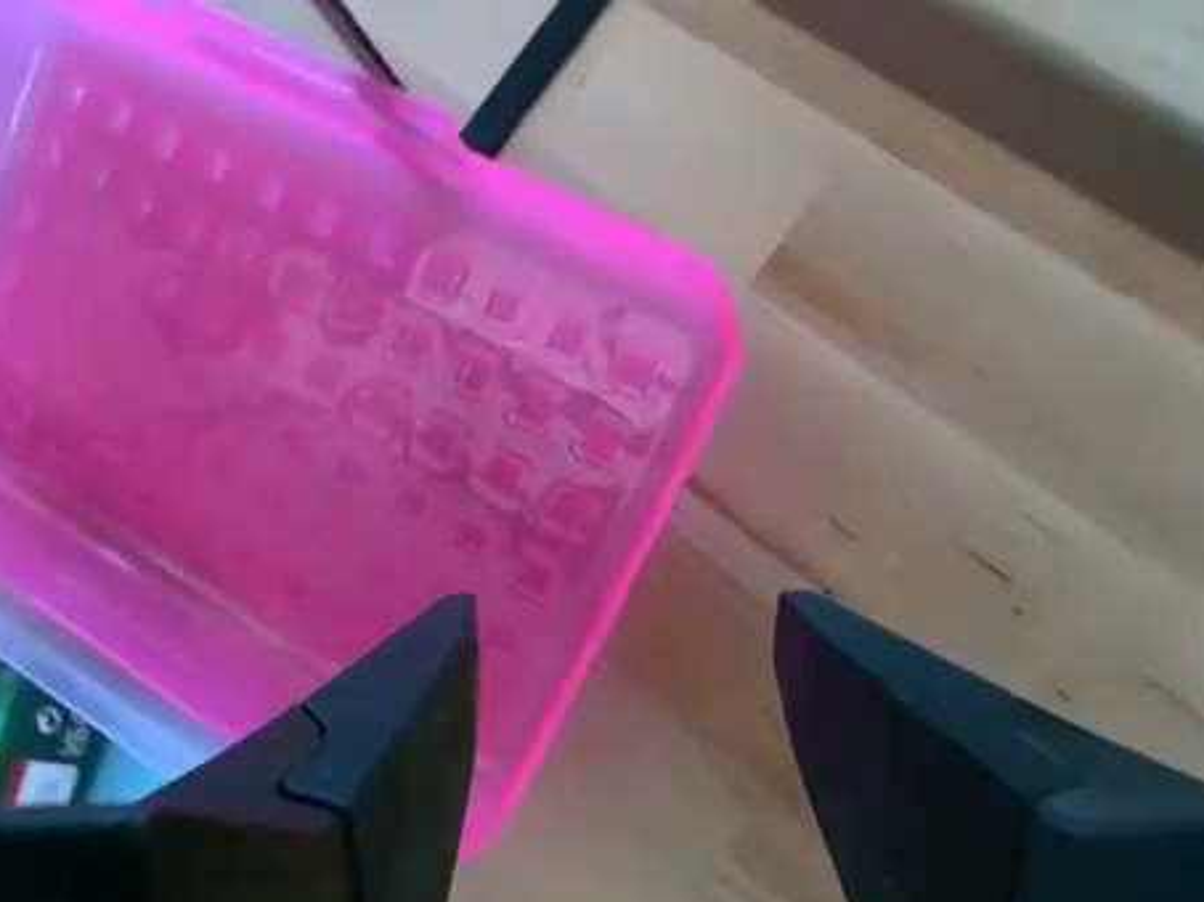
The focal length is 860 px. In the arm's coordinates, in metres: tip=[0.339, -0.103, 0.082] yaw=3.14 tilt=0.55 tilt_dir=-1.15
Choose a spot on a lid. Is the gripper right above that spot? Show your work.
Lid: at (269, 386)
Spot straight below the gripper: (705, 617)
Error right in the picture ≈ -0.108 m
Error up in the picture ≈ 0.059 m
Picture right, in the arm's axes = (cos(yaw), sin(yaw)) = (cos(3.14), sin(3.14)) = (-1.000, 0.002)
Picture up, in the arm's axes = (-sin(yaw), cos(yaw)) = (-0.002, -1.000)
Move = error right * picture right + error up * picture up = -0.108 * (-1.000, 0.002) + 0.059 * (-0.002, -1.000) = (0.108, -0.059) m
New position = tip + move = (0.339, -0.103) + (0.108, -0.059) = (0.447, -0.162) m
Distance to move = sqrt(0.108^2 + (-0.059)^2) = 0.123 m
Lined up (within 0.02 m)? 0.123 >= 0.02, so no
